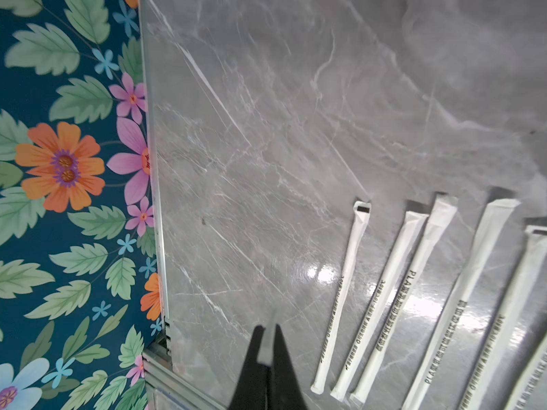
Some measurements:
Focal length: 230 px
<question>Estimate depth: the spot at pixel (39, 161). Roughly is fine.</question>
<answer>Estimated at 26 centimeters.</answer>
<question>please estimate depth for the spot at pixel (521, 199)
Roughly is fine.</question>
<answer>Depth: 16 centimeters.</answer>
<question>Depth reading at the spot at pixel (96, 278)? Roughly is fine.</question>
<answer>I'd say 35 centimeters.</answer>
<question>Could you estimate how far the spot at pixel (283, 187) is from the camera? Roughly is fine.</question>
<answer>Depth: 24 centimeters.</answer>
